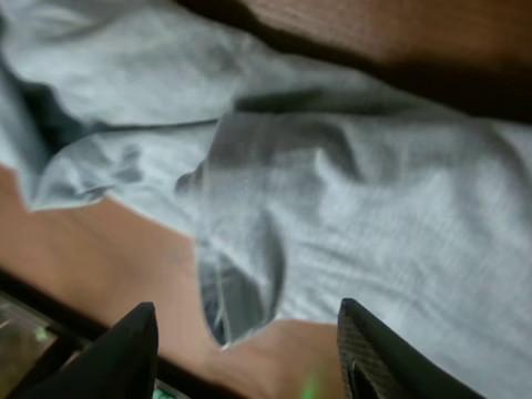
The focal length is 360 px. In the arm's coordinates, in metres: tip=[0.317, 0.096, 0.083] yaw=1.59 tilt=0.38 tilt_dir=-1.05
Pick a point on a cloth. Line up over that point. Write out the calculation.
Cloth: pixel (345, 192)
Going straight down, the gripper lands at: (294, 211)
Offset right in the image ≈ 0.017 m
Offset up in the image ≈ 0.011 m
Image right, in the arm's axes = (cos(yaw), sin(yaw)) = (cos(1.59), sin(1.59)) = (-0.019, 1.000)
Image up, in the arm's axes = (-sin(yaw), cos(yaw)) = (-1.000, -0.019)
Move = offset right × image right + offset up × image up = 0.017 × (-0.019, 1.000) + 0.011 × (-1.000, -0.019) = (-0.011, 0.017) m
Goal = tip + move = (0.317, 0.096) + (-0.011, 0.017) = (0.306, 0.113) m
Length of the move = √((-0.011)² + 0.017²) = 0.02025 m
Lined up to begin with (within 0.02 m)? 0.02025 ≥ 0.02, so no
